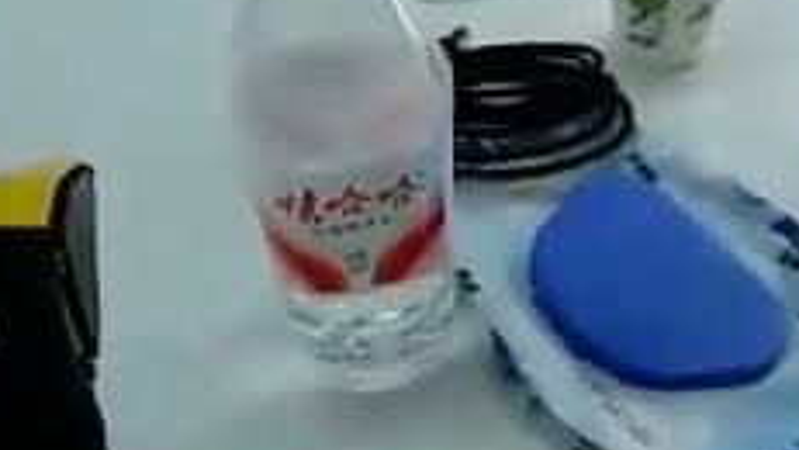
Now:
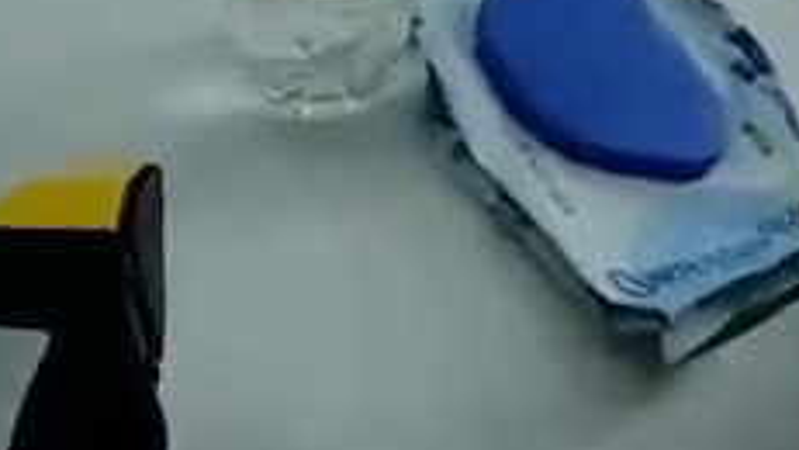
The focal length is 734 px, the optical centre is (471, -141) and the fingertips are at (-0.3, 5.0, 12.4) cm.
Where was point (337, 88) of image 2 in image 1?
[399, 356]
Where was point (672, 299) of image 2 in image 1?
out of view
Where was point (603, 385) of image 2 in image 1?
out of view
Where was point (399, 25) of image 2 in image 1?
[450, 290]
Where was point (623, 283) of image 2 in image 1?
out of view
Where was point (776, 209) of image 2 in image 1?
out of view
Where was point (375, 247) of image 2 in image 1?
out of view
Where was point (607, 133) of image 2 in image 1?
[671, 356]
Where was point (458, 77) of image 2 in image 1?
[521, 333]
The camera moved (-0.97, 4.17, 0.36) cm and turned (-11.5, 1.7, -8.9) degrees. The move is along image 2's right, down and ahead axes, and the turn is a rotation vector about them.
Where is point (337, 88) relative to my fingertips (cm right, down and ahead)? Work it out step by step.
In image 1: (399, 356)
Lens distortion: too large to triangulate
Depth: about 20.9 cm
Right of the camera: about -4.0 cm
Down from the camera: about 6.8 cm
Offset = (right, down, depth) - fingertips = (-4.0, 6.8, 20.9) - (-0.3, 5.0, 12.4) = (-3.7, 1.8, 8.5) cm
Between the fingers? no
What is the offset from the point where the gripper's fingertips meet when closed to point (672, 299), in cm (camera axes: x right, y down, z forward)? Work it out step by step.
In image 1: out of view, so can't triangulate
Depth: about 15.6 cm
Right of the camera: about 5.1 cm
Down from the camera: about 11.1 cm
Offset = (right, down, depth) - fingertips = (5.1, 11.1, 15.6) - (-0.3, 5.0, 12.4) = (5.4, 6.1, 3.2) cm
Between the fingers? no
